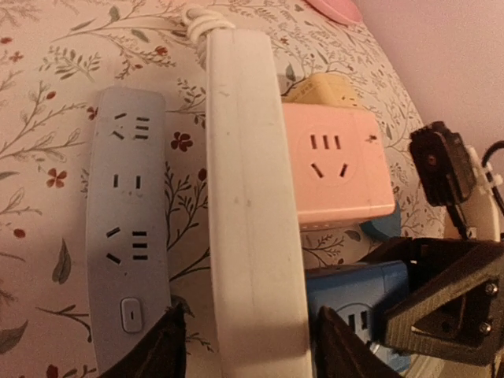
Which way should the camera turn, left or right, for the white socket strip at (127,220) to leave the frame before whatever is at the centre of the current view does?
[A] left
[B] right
B
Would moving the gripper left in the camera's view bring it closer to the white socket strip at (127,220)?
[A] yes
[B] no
A
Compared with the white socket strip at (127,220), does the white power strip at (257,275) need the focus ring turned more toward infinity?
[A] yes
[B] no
B
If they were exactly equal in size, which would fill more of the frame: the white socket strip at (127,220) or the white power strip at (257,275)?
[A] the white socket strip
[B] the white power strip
B
